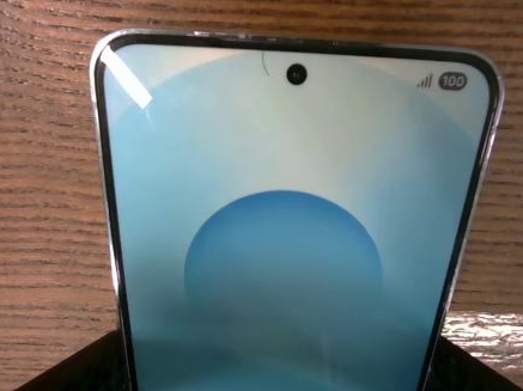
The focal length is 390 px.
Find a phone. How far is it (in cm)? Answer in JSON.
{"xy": [295, 148], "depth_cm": 6.9}
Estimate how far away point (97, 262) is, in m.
0.090
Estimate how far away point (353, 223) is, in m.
0.074
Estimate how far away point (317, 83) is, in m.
0.065
